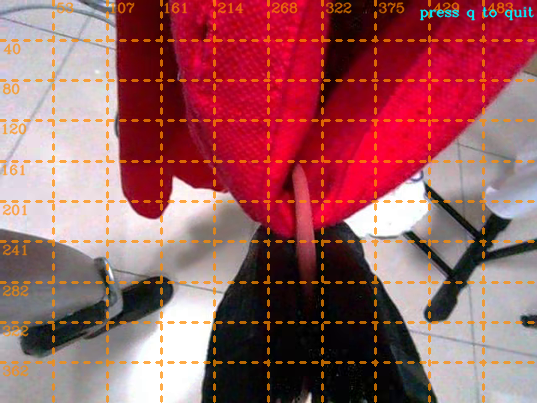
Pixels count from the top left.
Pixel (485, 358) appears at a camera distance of 29.6 inches.
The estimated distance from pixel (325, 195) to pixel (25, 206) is 32.4 inches.
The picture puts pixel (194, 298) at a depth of 26.9 inches.
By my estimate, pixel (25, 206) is 27.8 inches from the camera.
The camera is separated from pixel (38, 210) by 27.8 inches.
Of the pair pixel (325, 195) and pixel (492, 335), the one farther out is pixel (492, 335).
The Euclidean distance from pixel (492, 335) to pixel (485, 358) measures 2.3 inches.
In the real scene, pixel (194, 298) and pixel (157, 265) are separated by 4.0 inches, point to point.
